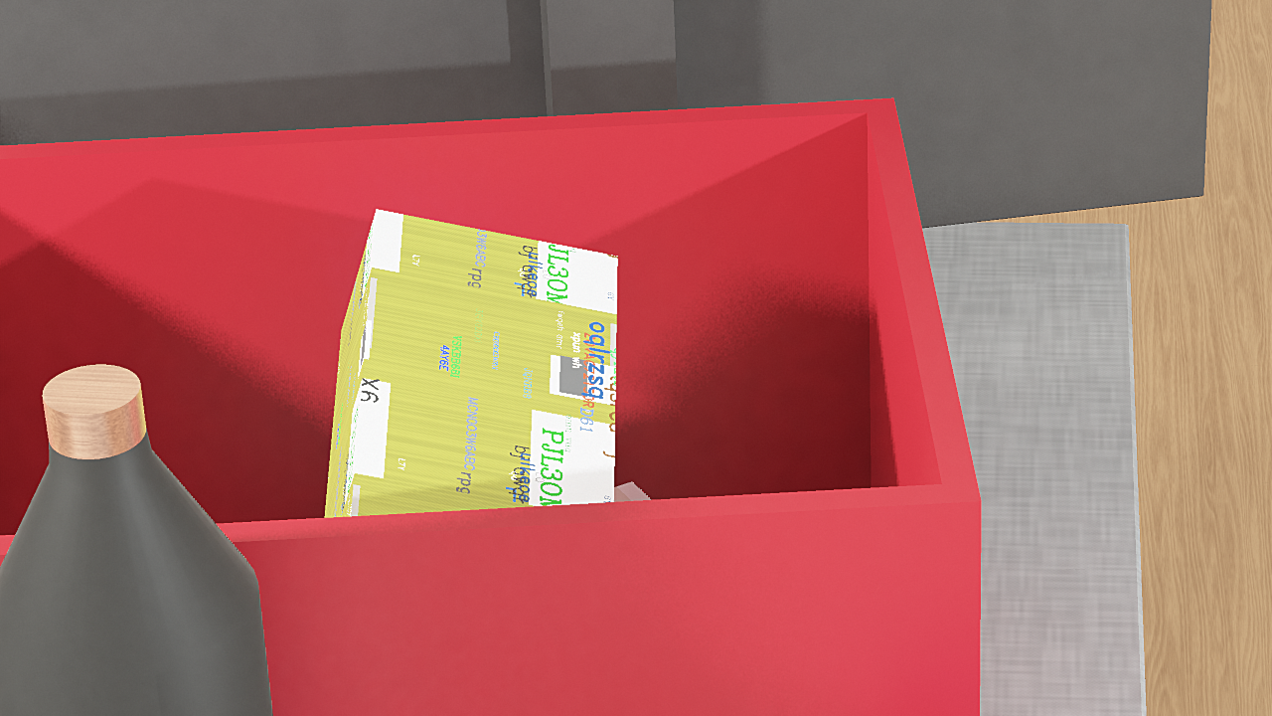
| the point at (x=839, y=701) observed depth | 1.26 metres |
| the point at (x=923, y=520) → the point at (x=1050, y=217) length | 2.31 metres |
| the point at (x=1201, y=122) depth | 1.69 metres |
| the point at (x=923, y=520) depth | 1.23 metres |
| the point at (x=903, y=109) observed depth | 1.67 metres |
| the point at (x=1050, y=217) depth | 3.51 metres |
